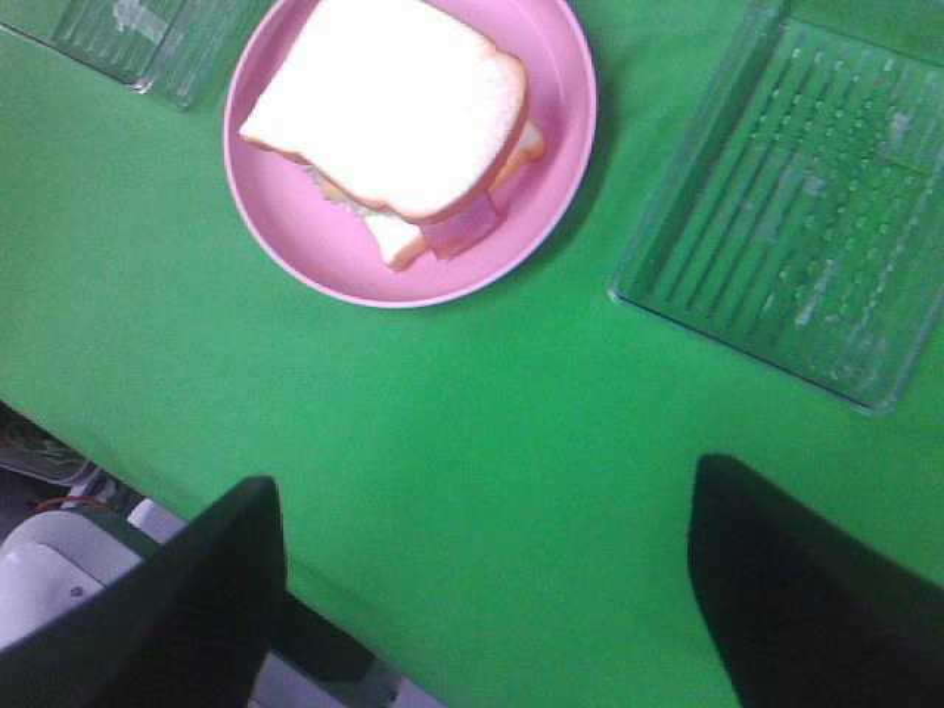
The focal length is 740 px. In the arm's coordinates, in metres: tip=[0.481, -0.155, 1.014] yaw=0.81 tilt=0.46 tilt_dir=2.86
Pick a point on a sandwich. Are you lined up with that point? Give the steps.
Sandwich: pixel (391, 99)
Where the gripper would land: (577, 409)
Offset right in the picture ≈ -0.091 m
Offset up in the picture ≈ 0.159 m
Picture right, in the arm's axes = (cos(yaw), sin(yaw)) = (cos(0.81), sin(0.81)) = (0.689, 0.724)
Picture up, in the arm's axes = (-sin(yaw), cos(yaw)) = (-0.724, 0.689)
Move = offset right × picture right + offset up × picture up = -0.091 × (0.689, 0.724) + 0.159 × (-0.724, 0.689) = (-0.178, 0.044) m
New position = tip + move = (0.481, -0.155) + (-0.178, 0.044) = (0.303, -0.111) m
Length of the move = √((-0.178)² + 0.044²) = 0.183 m
Lined up (within 0.02 m)? 0.183 ≥ 0.02, so no
